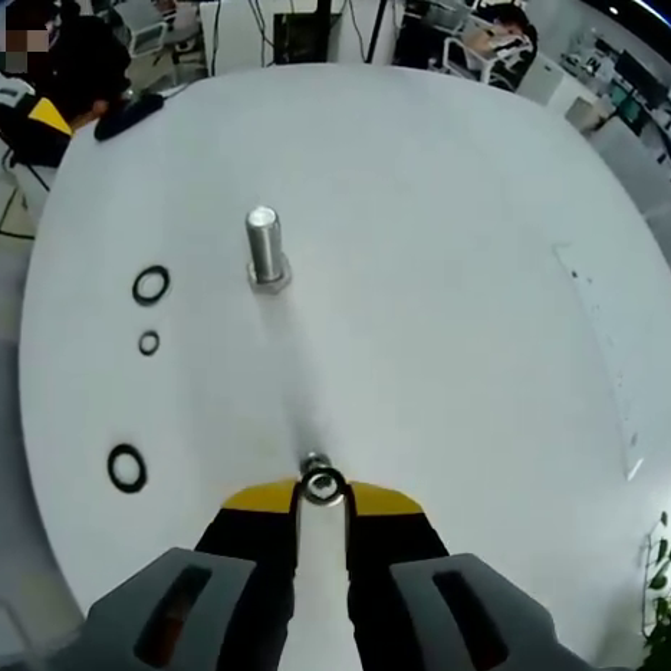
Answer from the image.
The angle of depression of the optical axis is 70°.
